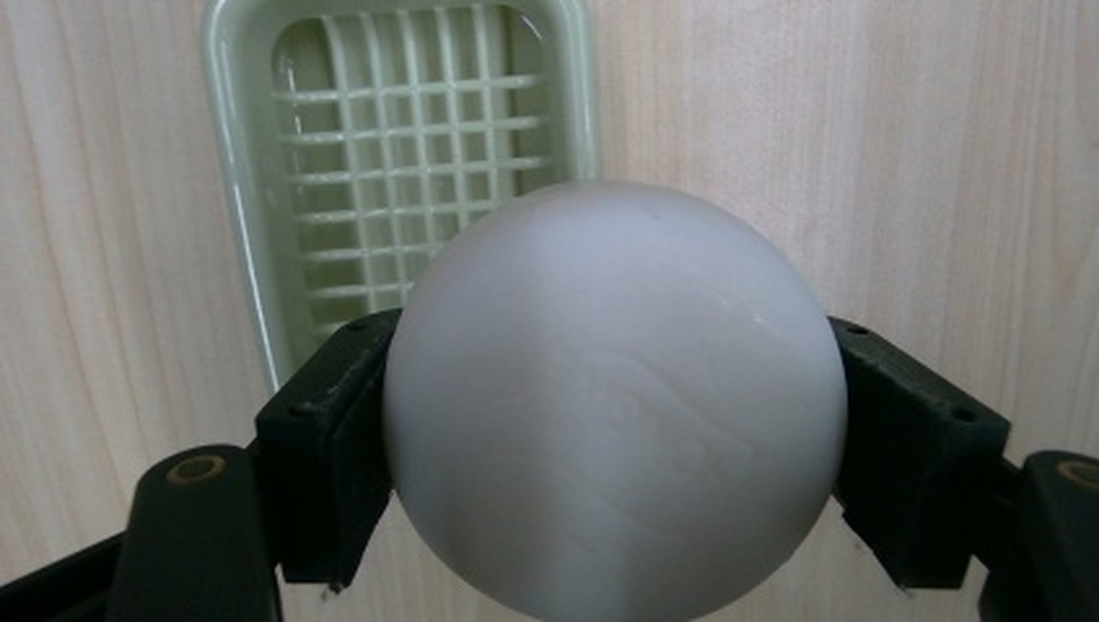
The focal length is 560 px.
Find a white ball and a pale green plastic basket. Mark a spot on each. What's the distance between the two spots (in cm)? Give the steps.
White ball: at (613, 400), depth ≈ 6.9 cm
Pale green plastic basket: at (403, 143), depth ≈ 14.2 cm
Offset across the image ≈ 6.9 cm
Depth offset = 14.2 - 6.9 = 7.3 cm
Straight-line distance = sqrt(offset across the image^2 + depth offset^2) = sqrt(6.9^2 + 7.3^2) = 10.0 cm
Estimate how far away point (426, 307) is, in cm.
7.4
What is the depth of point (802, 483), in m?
0.073
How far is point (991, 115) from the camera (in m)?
0.158
